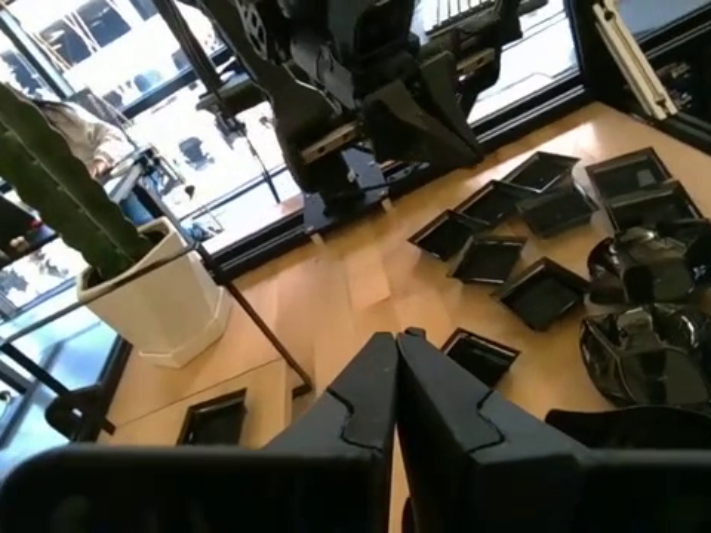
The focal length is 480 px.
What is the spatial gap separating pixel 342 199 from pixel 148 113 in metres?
2.732

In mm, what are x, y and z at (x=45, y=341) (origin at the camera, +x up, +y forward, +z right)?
(-478, 3013, -1980)

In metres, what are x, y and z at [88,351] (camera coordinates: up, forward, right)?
(-0.474, 2.633, -1.487)

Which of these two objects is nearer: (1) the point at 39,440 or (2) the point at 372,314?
(2) the point at 372,314

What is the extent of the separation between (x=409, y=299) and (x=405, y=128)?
0.202 meters

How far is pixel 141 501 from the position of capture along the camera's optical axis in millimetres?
34

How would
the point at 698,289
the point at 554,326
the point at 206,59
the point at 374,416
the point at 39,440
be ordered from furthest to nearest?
1. the point at 39,440
2. the point at 206,59
3. the point at 554,326
4. the point at 698,289
5. the point at 374,416

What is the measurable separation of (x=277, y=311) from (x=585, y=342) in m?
0.353

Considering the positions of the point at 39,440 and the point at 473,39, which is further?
the point at 39,440

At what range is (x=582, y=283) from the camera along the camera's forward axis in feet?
1.256

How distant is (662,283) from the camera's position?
335 millimetres

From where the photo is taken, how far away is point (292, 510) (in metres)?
0.034

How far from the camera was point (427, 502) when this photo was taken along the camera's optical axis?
76 mm

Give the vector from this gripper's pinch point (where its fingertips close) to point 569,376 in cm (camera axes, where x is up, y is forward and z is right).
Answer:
(-5.9, 23.3, 14.4)

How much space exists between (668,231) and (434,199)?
28.4 centimetres

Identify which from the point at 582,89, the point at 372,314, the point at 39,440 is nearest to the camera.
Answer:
the point at 372,314

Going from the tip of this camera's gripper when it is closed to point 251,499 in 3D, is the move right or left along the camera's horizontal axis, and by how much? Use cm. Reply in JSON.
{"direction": "left", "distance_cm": 1.7}

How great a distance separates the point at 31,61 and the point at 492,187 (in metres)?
3.151

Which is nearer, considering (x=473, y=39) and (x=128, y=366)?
(x=473, y=39)

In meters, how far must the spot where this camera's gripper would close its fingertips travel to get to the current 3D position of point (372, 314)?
0.387

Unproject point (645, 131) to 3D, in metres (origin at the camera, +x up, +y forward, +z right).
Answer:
(0.148, 0.523, 0.316)

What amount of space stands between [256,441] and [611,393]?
0.256 m

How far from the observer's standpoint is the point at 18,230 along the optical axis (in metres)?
1.961

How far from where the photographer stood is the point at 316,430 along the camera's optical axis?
0.203ft

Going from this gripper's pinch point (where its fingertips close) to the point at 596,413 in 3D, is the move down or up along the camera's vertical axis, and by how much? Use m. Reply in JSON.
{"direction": "down", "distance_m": 0.066}

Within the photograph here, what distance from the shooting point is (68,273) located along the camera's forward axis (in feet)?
10.514

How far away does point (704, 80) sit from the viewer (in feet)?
1.983
